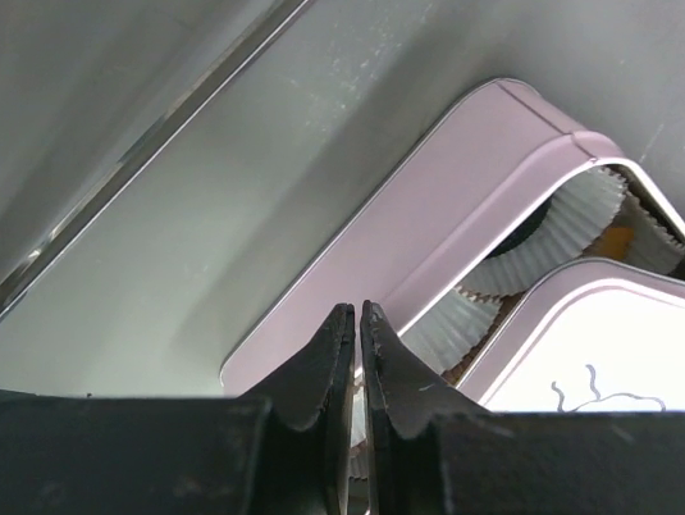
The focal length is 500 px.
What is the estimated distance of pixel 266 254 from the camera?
189 mm

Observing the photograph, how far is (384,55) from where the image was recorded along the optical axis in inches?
6.02

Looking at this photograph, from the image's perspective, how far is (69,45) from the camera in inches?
5.15

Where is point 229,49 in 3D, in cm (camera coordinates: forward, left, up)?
(14.1, 3.2, 5.9)

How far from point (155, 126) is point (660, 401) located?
202mm

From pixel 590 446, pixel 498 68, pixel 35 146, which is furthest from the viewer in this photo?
pixel 498 68

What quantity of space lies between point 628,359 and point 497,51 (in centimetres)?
11.1

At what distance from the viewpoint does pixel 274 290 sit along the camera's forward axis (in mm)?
202

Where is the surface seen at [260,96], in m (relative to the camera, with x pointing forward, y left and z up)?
(0.152, 0.025, 0.049)

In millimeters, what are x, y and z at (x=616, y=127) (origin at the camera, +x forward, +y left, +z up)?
(193, -108, 51)

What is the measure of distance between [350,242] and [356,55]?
6.4 cm

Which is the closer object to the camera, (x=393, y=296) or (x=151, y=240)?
(x=393, y=296)

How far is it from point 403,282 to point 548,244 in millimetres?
68

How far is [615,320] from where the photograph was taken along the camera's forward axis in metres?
0.15

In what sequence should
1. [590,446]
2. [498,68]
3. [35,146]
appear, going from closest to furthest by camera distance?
[590,446] → [35,146] → [498,68]

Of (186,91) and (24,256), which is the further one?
(24,256)

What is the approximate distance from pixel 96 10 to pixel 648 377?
0.676 feet

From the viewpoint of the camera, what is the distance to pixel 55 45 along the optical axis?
0.426 ft

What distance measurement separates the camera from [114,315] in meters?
0.19

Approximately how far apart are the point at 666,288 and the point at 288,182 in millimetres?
125

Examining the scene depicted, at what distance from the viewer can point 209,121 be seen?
153 millimetres

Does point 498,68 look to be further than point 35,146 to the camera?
Yes

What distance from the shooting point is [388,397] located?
8.1cm
